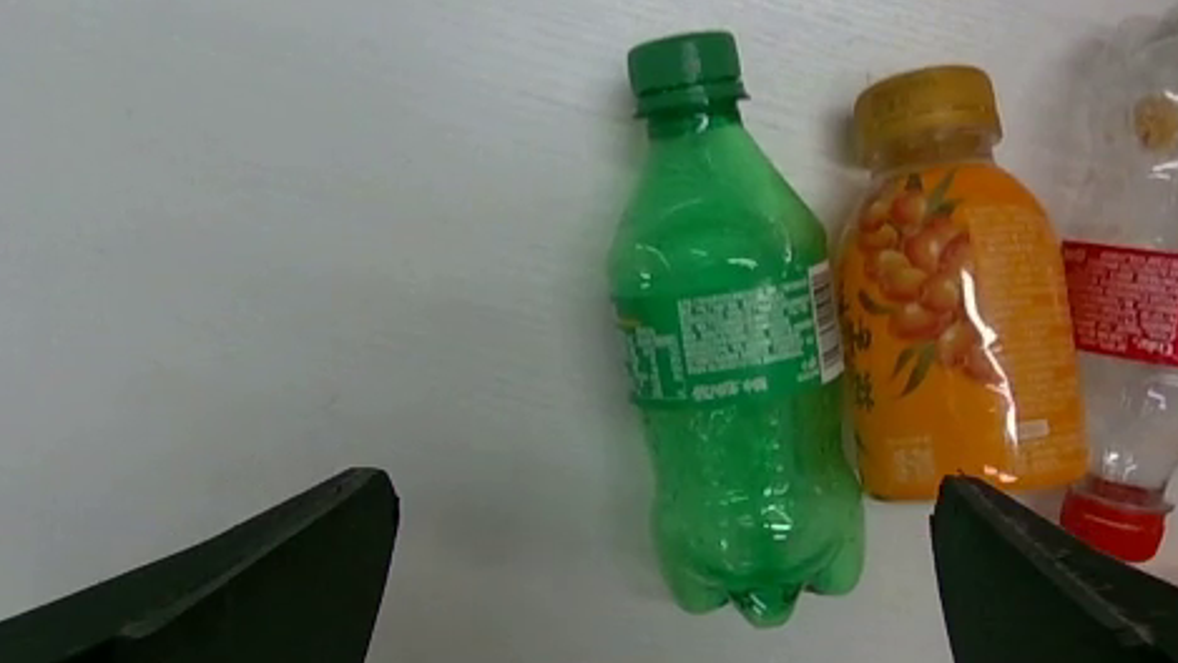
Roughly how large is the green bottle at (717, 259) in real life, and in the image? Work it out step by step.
Physical size ≈ 15.6 cm
Endpoints: (684, 35), (773, 624)
Size in pixels = √((773 - 684)² + (624 - 35)²) = 596 px
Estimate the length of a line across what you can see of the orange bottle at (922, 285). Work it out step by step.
Physical size ≈ 5.7 cm
Endpoints: (841, 296), (1060, 269)
Size in pixels = √((1060 - 841)² + (296 - 269)²) = 221 px
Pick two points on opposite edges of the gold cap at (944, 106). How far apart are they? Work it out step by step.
Physical size ≈ 3.7 cm
Endpoints: (856, 119), (993, 100)
Size in pixels = √((993 - 856)² + (119 - 100)²) = 138 px
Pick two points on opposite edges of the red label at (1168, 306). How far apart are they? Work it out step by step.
Physical size ≈ 2.9 cm
Endpoints: (1162, 362), (1174, 255)
Size in pixels = √((1174 - 1162)² + (362 - 255)²) = 108 px
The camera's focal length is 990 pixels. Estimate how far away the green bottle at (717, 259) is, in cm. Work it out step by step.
Depth = focal length × physical size / size in pixels = 990 × 15.6 / 596 = 25.9 cm
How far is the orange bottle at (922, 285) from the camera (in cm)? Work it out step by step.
Depth = focal length × physical size / size in pixels = 990 × 5.7 / 221 = 25.5 cm
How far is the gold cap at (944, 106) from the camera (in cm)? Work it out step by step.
Depth = focal length × physical size / size in pixels = 990 × 3.7 / 138 = 26.5 cm
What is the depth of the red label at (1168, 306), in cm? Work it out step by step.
Depth = focal length × physical size / size in pixels = 990 × 2.9 / 108 = 26.6 cm
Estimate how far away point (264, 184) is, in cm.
28.4
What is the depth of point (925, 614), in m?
0.335
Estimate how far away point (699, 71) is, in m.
0.249
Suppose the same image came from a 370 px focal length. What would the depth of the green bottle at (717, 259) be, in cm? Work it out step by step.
Depth = focal length × physical size / size in pixels = 370 × 15.6 / 596 = 9.7 cm
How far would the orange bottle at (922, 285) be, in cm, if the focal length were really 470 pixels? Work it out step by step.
Depth = focal length × physical size / size in pixels = 470 × 5.7 / 221 = 12.1 cm
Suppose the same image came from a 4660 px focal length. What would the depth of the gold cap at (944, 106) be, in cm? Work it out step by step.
Depth = focal length × physical size / size in pixels = 4660 × 3.7 / 138 = 124.9 cm
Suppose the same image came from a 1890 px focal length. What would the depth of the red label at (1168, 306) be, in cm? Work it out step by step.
Depth = focal length × physical size / size in pixels = 1890 × 2.9 / 108 = 50.8 cm
